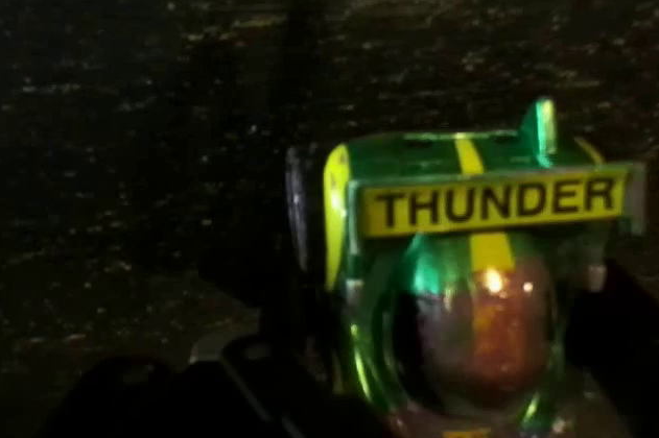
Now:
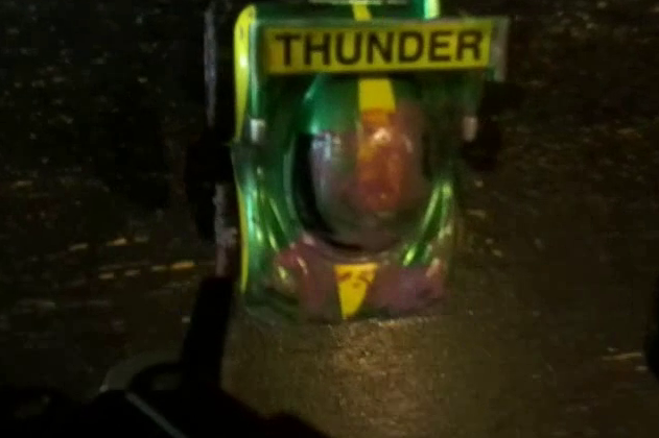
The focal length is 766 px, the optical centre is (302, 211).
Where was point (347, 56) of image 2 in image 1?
[458, 213]
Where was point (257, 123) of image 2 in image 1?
[353, 283]
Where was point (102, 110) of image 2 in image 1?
[163, 255]
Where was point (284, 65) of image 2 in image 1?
[386, 226]
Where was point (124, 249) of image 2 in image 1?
hidden
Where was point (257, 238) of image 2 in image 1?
moved
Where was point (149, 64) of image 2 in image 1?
[214, 204]
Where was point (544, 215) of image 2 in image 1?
hidden
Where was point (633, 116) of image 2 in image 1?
out of view
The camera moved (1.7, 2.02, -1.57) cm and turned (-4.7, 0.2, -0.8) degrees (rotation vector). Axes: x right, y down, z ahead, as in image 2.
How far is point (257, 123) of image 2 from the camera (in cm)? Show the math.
Match in image 1: (353, 283)
Lens distortion: small
Without the rotation = (353, 283) rotated by (4.7, -0.2, 0.8) degrees = (350, 221)
Disparity in y = 221 - 123 = 98 px
Pixels from centre = 221 - 211 = 10 px
Depth = (focal length * move down - pixels from centre * move ahead) / disparity = (766 * 2.02 - 10 * (-1.57)) / 98 = (1547.32 - (-15.7)) / 98 = 1563.02 / 98 = 15.9 cm
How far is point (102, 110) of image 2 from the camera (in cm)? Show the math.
Match in image 1: (163, 255)
Lens distortion: small
Without the rotation = (163, 255) rotated by (4.7, -0.2, 0.8) degrees = (160, 190)
Disparity in y = 190 - 110 = 80 px
Pixels from centre = 190 - 211 = -21 px
Depth = (focal length * move down - pixels from centre * move ahead) / disparity = (766 * 2.02 - (-21) * (-1.57)) / 80 = (1547.32 - 32.97) / 80 = 1514.35 / 80 = 18.9 cm
